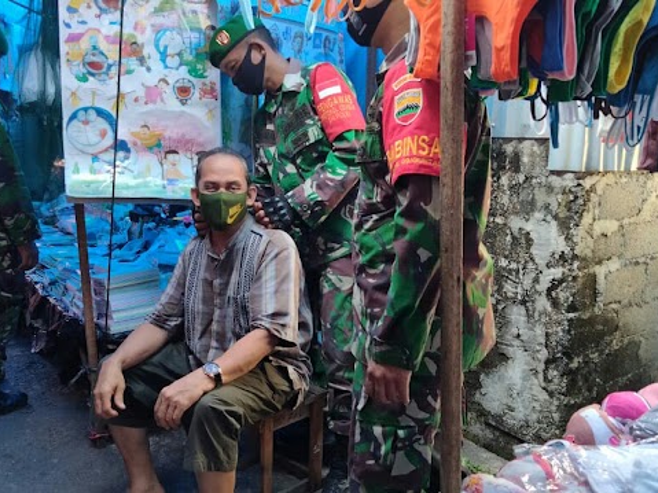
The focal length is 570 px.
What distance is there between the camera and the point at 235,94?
2876 millimetres

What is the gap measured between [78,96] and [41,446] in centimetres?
179

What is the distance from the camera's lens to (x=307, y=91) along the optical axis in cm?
265

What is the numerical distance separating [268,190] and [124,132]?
72cm

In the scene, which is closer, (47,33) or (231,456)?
(231,456)

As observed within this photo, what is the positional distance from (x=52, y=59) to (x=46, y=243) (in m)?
1.65

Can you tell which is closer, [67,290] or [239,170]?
[239,170]

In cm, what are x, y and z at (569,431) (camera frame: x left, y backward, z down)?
(-100, -244, 77)

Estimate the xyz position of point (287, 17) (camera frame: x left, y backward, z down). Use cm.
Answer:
(23, -310, -125)

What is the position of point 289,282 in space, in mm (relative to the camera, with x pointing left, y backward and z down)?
(160, -2274, 142)

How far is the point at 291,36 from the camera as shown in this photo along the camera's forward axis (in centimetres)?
314

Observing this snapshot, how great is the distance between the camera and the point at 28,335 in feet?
14.8

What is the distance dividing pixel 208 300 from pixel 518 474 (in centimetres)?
137

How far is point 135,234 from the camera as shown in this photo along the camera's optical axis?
377 cm

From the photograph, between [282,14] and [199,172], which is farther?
[282,14]

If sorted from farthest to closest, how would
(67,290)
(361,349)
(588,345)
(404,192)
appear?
1. (67,290)
2. (588,345)
3. (361,349)
4. (404,192)

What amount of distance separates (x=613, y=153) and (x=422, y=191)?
1.68m

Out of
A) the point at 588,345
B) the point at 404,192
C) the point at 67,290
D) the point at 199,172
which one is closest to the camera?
the point at 404,192

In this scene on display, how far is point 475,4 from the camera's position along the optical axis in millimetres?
1316

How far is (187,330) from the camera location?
2.49 meters

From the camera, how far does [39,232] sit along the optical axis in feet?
10.6

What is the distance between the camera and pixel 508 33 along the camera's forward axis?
4.00 feet

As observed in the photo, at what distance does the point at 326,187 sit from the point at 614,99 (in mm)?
1162
